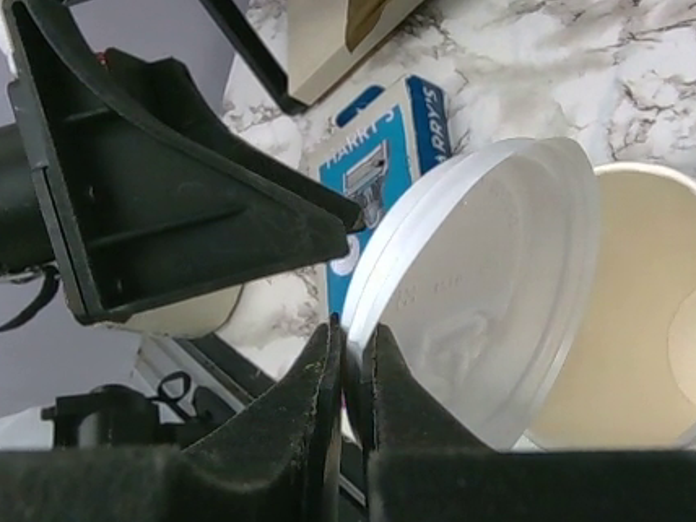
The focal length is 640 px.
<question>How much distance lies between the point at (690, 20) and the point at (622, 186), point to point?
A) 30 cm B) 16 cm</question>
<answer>B) 16 cm</answer>
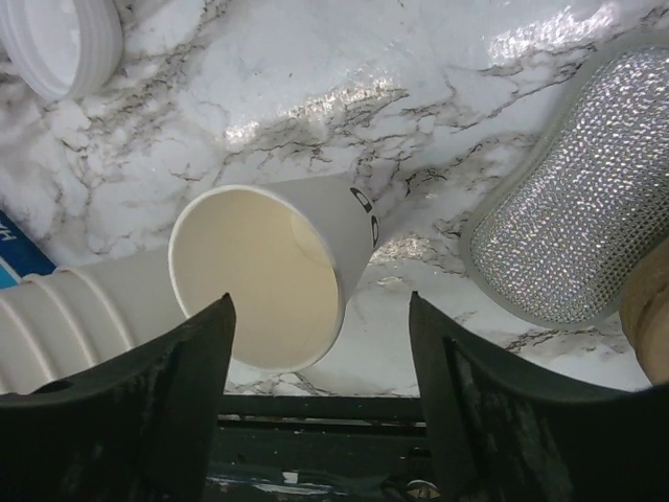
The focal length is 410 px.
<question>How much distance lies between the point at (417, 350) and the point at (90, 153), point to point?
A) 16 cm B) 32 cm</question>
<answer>B) 32 cm</answer>
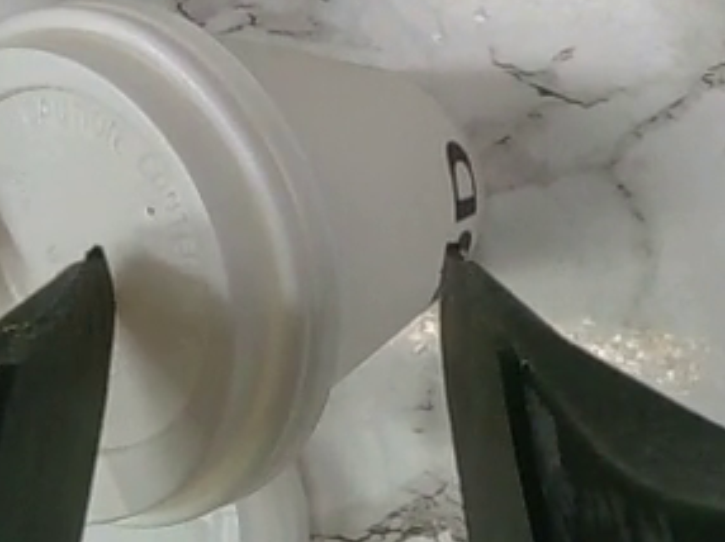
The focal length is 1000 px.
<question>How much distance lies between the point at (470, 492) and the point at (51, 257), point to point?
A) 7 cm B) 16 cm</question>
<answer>A) 7 cm</answer>
